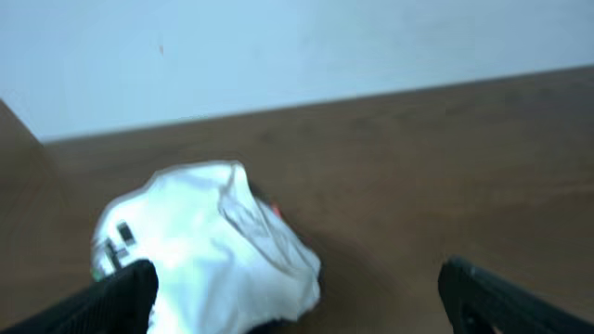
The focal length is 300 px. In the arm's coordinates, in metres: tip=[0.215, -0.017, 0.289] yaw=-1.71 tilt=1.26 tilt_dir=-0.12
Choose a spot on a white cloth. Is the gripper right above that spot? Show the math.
White cloth: at (238, 268)
Where the gripper would land: below the image
Offset right in the image ≈ -0.071 m
Offset up in the image ≈ 0.096 m
Image right, in the arm's axes = (cos(yaw), sin(yaw)) = (cos(-1.71), sin(-1.71)) = (-0.139, -0.990)
Image up, in the arm's axes = (-sin(yaw), cos(yaw)) = (0.990, -0.139)
Move = offset right × image right + offset up × image up = -0.071 × (-0.139, -0.990) + 0.096 × (0.990, -0.139) = (0.105, 0.057) m
Target = tip + move = (0.215, -0.017) + (0.105, 0.057) = (0.320, 0.040) m
Length of the move = √(0.105² + 0.057²) = 0.119 m
Lined up (within 0.02 m)? 0.119 ≥ 0.02, so no
